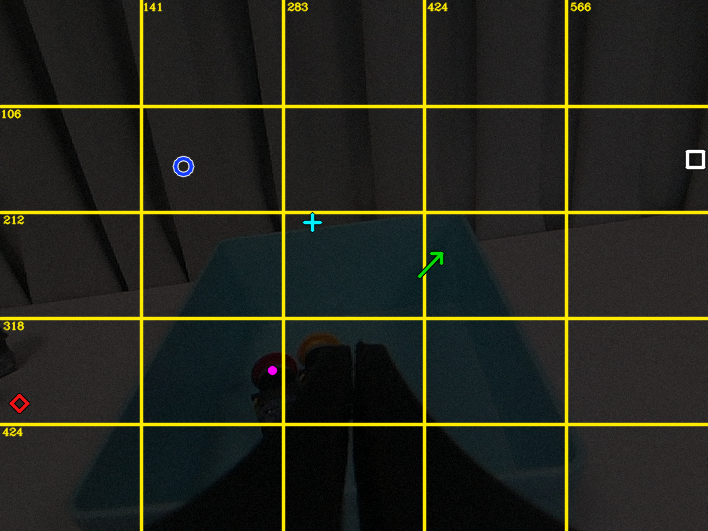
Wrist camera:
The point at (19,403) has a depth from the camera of 517mm.
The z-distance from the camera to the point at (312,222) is 659mm.
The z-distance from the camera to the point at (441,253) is 531mm.
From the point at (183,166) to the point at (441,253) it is 305mm.
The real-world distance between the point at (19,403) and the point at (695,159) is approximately 791mm.
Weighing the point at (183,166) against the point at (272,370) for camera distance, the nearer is the point at (272,370).
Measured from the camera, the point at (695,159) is 672mm away.
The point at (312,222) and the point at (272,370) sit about 262mm from each other.
